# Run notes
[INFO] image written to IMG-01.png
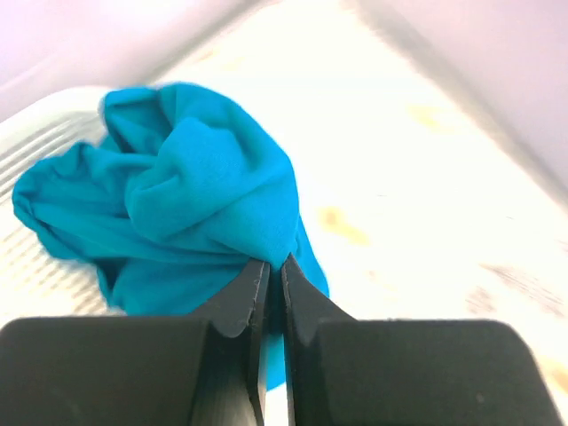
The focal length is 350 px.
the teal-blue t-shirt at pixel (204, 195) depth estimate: 13.0 cm.
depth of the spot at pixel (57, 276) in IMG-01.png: 31.0 cm.
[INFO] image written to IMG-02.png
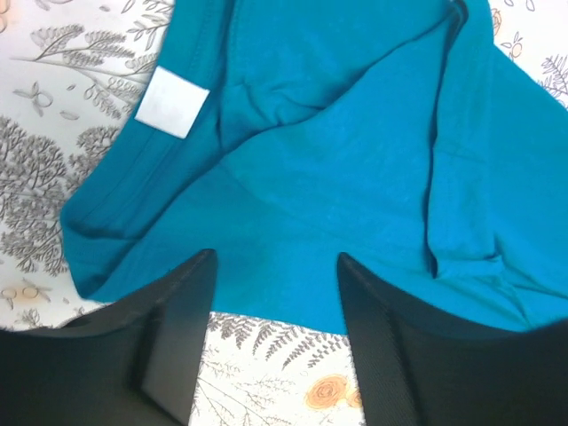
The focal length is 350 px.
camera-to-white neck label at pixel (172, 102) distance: 15.4 cm.
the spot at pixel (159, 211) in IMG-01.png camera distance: 13.6 cm.
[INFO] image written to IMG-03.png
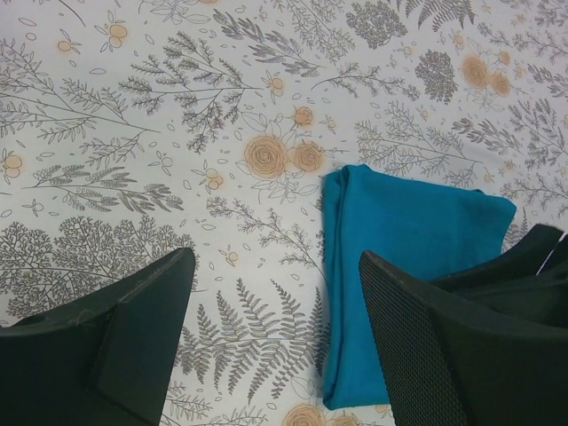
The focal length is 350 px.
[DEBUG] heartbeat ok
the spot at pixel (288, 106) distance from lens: 32.3 cm.
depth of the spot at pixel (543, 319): 23.3 cm.
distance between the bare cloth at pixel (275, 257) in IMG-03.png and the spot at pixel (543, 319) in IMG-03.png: 19.8 cm.
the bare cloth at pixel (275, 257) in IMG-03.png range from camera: 30.4 cm.
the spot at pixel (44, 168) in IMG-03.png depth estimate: 25.3 cm.
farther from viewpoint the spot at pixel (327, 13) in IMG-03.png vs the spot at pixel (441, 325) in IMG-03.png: The spot at pixel (327, 13) in IMG-03.png.
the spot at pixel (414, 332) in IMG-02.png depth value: 6.4 cm.
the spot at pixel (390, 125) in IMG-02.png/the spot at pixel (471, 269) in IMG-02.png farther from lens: The spot at pixel (471, 269) in IMG-02.png.
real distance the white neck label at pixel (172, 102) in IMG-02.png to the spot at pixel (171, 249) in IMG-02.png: 7.4 cm.
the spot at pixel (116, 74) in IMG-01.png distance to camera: 39.4 cm.
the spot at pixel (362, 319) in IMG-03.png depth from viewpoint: 30.4 cm.
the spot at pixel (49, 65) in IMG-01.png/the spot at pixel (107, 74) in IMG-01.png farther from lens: The spot at pixel (107, 74) in IMG-01.png.
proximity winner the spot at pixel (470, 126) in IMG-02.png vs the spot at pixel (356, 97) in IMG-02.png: The spot at pixel (356, 97) in IMG-02.png.
